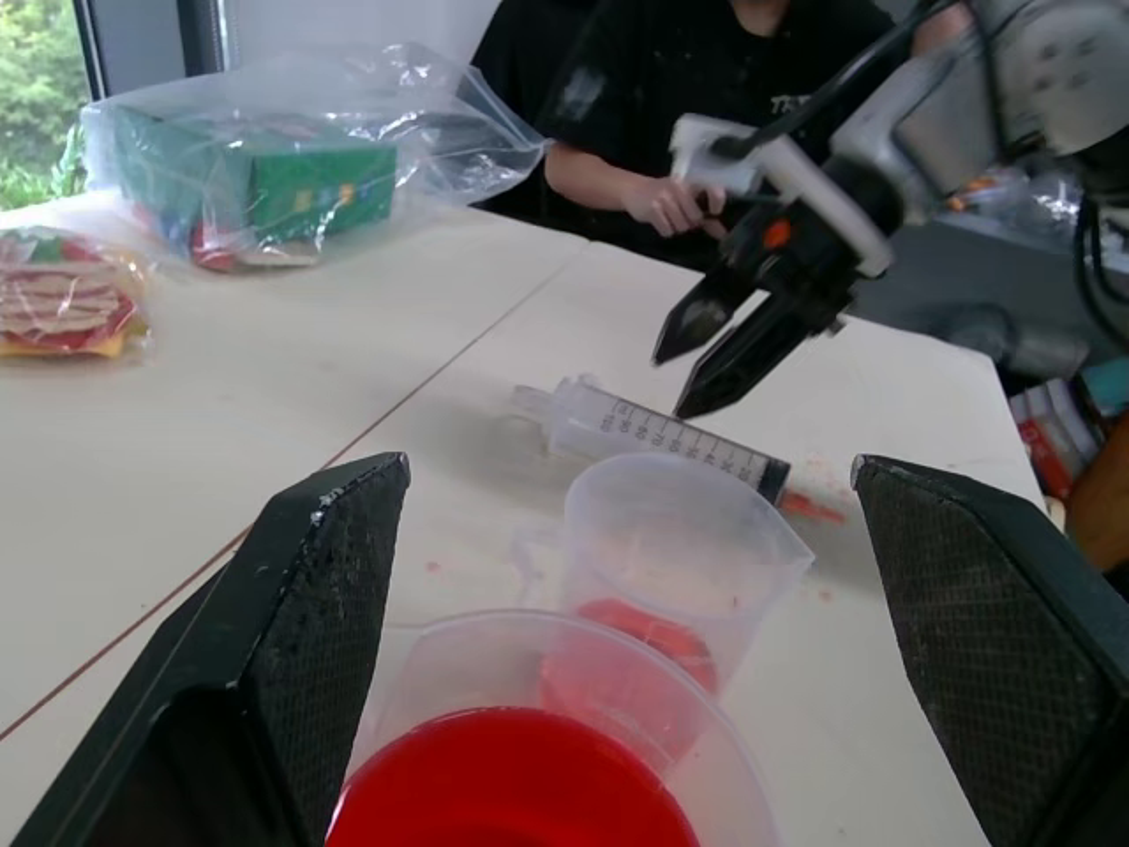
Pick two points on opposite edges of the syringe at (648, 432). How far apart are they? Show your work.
Actual size ≈ 16.7 cm
Edges: (513, 402), (789, 465)
Size in pixels = √((789 - 513)² + (465 - 402)²) = 283 px
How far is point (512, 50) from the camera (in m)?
0.933
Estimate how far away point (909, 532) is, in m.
0.087
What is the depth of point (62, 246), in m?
0.418
